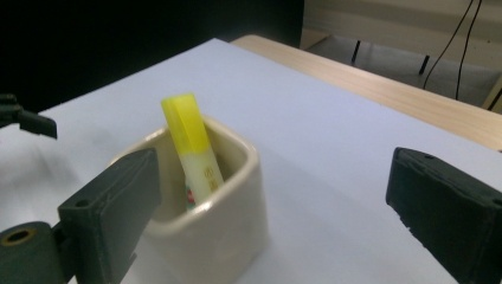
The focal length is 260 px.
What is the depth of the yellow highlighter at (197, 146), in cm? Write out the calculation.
Actual size ≈ 2.2 cm
Opposite edges: (177, 152), (209, 143)
Size in the image = √((209 − 177)² + (152 − 143)²) = 33 px
Distance = focal length × actual size ÷ size in the image = 260 × 2.2 ÷ 33 = 17.3 cm
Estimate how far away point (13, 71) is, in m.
0.614
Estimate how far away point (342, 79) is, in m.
0.441
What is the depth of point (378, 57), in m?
1.775
